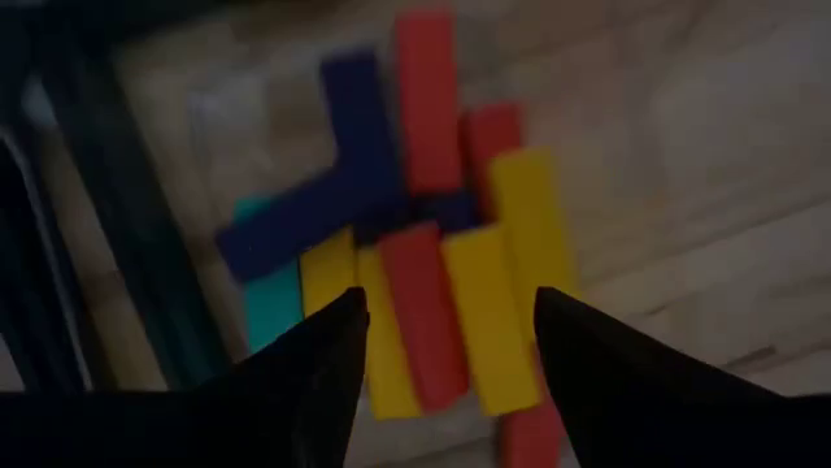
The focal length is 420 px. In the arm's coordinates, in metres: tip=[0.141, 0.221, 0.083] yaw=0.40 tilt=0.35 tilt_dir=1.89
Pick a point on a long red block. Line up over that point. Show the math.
Long red block: at (410, 251)
Spot straight below the gripper: (439, 286)
Gap right in the image ≈ -0.011 m
Gap up in the image ≈ 0.015 m
Image right, in the arm's axes = (cos(yaw), sin(yaw)) = (cos(0.40), sin(0.40)) = (0.921, 0.389)
Image up, in the arm's axes = (-sin(yaw), cos(yaw)) = (-0.389, 0.921)
Move = gap right × image right + gap up × image up = -0.011 × (0.921, 0.389) + 0.015 × (-0.389, 0.921) = (-0.016, 0.010) m
Goal = tip + move = (0.141, 0.221) + (-0.016, 0.010) = (0.125, 0.231) m
Length of the move = √((-0.016)² + 0.010²) = 0.019 m
Lined up before moving (within 0.02 m)? 0.019 < 0.02, so yes
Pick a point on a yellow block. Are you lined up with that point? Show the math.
Yellow block: at (497, 346)
Spot straight below the gripper: (439, 286)
Gap right in the image ≈ 0.023 m
Gap up in the image ≈ -0.024 m
Image right, in the arm's axes = (cos(yaw), sin(yaw)) = (cos(0.40), sin(0.40)) = (0.921, 0.389)
Image up, in the arm's axes = (-sin(yaw), cos(yaw)) = (-0.389, 0.921)
Move = gap right × image right + gap up × image up = 0.023 × (0.921, 0.389) + (-0.024) × (-0.389, 0.921) = (0.031, -0.013) m
Goal = tip + move = (0.141, 0.221) + (0.031, -0.013) = (0.172, 0.208) m
Length of the move = √(0.031² + (-0.013)²) = 0.034 m
Lined up (within 0.02 m)? 0.034 ≥ 0.02, so no
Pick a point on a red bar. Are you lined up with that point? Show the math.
Red bar: at (425, 39)
Spot straight below the gripper: (439, 286)
Gap right in the image ≈ -0.005 m
Gap up in the image ≈ 0.103 m
Image right, in the arm's axes = (cos(yaw), sin(yaw)) = (cos(0.40), sin(0.40)) = (0.921, 0.389)
Image up, in the arm's axes = (-sin(yaw), cos(yaw)) = (-0.389, 0.921)
Move = gap right × image right + gap up × image up = -0.005 × (0.921, 0.389) + 0.103 × (-0.389, 0.921) = (-0.045, 0.093) m
Goal = tip + move = (0.141, 0.221) + (-0.045, 0.093) = (0.096, 0.314) m
Length of the move = √((-0.045)² + 0.093²) = 0.103 m
Lined up (within 0.02 m)? 0.103 ≥ 0.02, so no
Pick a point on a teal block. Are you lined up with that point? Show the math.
Teal block: at (273, 291)
Spot straight below the gripper: (439, 286)
Gap right in the image ≈ -0.070 m
Gap up in the image ≈ -0.003 m
Image right, in the arm's axes = (cos(yaw), sin(yaw)) = (cos(0.40), sin(0.40)) = (0.921, 0.389)
Image up, in the arm's axes = (-sin(yaw), cos(yaw)) = (-0.389, 0.921)
Move = gap right × image right + gap up × image up = -0.070 × (0.921, 0.389) + (-0.003) × (-0.389, 0.921) = (-0.063, -0.030) m
Goal = tip + move = (0.141, 0.221) + (-0.063, -0.030) = (0.078, 0.191) m
Length of the move = √((-0.063)² + (-0.030)²) = 0.070 m
Lined up (within 0.02 m)? 0.070 ≥ 0.02, so no
